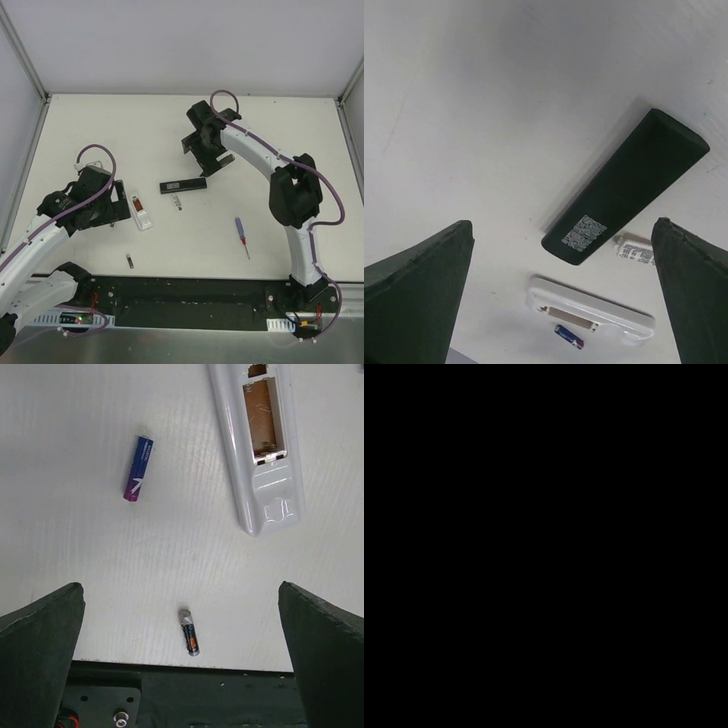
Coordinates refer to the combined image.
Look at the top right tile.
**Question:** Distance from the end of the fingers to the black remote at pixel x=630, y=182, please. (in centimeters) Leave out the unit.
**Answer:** 7.0

